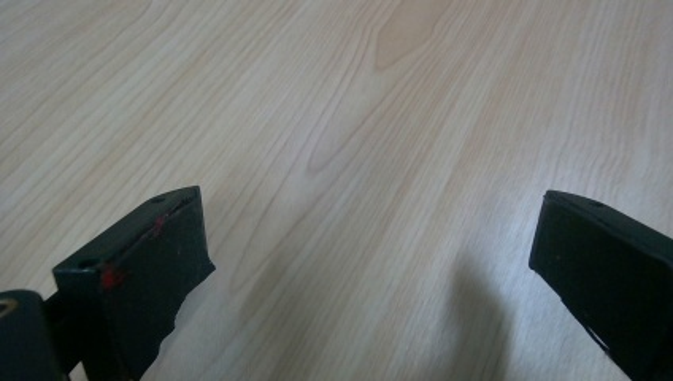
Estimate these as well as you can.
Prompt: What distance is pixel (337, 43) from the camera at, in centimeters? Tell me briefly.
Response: Depth: 16.3 cm.

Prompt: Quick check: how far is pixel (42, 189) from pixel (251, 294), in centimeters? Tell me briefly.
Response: Looks like 9.7 cm.

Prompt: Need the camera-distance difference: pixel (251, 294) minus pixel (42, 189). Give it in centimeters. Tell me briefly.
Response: I'd say -2.2 cm.

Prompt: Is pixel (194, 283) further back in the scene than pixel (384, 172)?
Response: No

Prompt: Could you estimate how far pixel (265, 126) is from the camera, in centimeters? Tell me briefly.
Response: Pixel (265, 126) sits about 14.3 cm away.

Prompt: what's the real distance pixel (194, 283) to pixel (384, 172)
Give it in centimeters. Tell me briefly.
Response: 7.7 cm

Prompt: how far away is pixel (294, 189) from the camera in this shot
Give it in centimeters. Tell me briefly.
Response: I'd say 13.0 cm.

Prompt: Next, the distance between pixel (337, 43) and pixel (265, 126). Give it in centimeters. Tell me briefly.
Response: They're about 5.6 cm apart.

